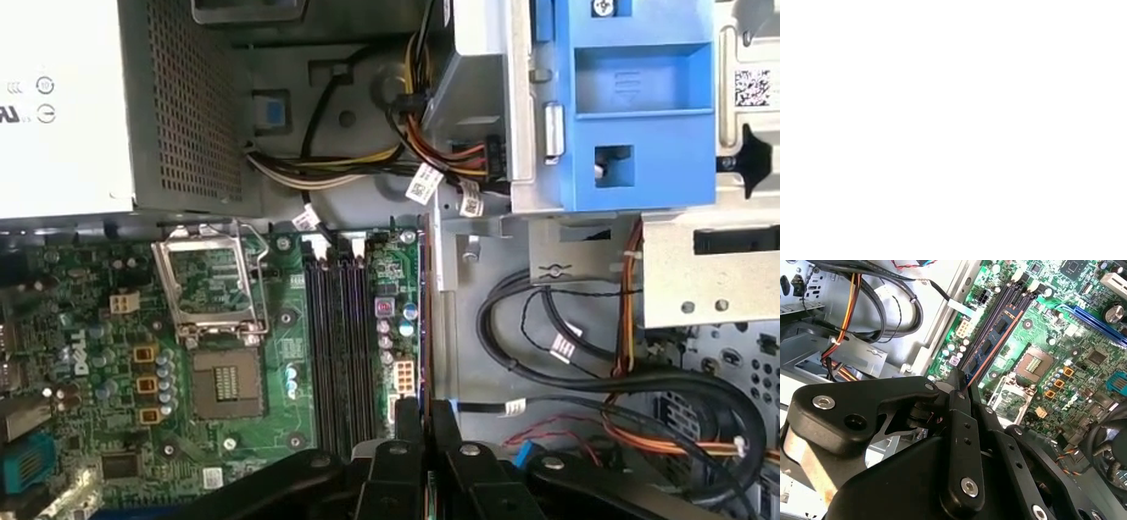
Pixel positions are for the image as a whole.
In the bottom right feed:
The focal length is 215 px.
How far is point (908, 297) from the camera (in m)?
0.255
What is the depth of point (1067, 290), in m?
0.239
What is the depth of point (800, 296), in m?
0.215
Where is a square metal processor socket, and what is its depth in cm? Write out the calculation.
Position in the image: (1032, 363)
Edges: (1026, 377), (1043, 352)
Span in pixels = sqrt((1043 - 1026)^2 + (377 - 352)^2) = 30 px
Real span ≈ 3.8 cm
Depth = focal length * real span / span in pixels = 215 * 3.8 / 30 = 27.2 cm
